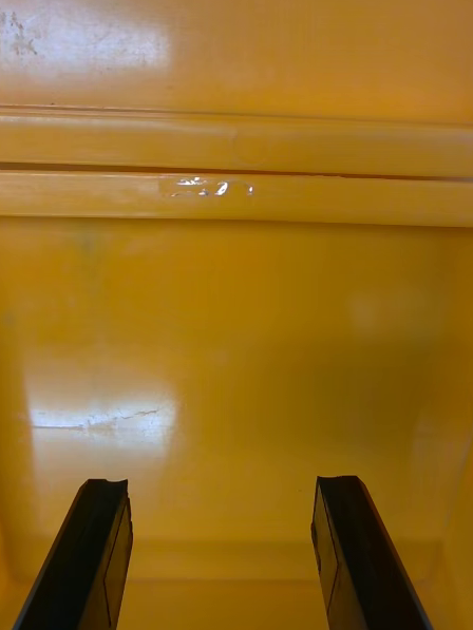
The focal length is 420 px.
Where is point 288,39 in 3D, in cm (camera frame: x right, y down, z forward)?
(2.3, -11.9, 17.2)

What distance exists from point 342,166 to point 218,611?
30.1 centimetres

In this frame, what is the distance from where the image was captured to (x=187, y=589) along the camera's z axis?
300mm

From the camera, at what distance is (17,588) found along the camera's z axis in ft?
0.964

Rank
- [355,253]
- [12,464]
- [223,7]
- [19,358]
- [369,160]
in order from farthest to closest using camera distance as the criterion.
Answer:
[12,464], [19,358], [355,253], [223,7], [369,160]

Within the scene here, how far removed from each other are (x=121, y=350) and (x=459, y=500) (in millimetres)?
234

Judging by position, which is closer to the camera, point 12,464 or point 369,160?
point 369,160

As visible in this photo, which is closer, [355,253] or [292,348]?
[355,253]

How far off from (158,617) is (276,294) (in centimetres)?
23.7

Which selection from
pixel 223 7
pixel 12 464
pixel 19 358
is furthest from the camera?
pixel 12 464

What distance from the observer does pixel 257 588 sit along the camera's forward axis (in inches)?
11.90

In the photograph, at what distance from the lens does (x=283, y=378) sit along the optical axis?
239 millimetres

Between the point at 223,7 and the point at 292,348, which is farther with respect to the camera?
the point at 292,348

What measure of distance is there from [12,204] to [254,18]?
12.6cm

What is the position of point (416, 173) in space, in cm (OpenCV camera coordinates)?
(5.9, -4.6, 13.4)

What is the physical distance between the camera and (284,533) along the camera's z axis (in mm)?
287

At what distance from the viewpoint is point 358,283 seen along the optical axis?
217 millimetres

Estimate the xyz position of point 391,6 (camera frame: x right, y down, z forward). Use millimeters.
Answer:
(65, -130, 169)

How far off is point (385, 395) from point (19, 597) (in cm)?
28.4

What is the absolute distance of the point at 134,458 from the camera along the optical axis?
0.851 feet

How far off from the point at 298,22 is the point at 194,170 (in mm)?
95

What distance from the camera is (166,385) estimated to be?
0.239 metres

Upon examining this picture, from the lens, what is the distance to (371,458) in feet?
0.862
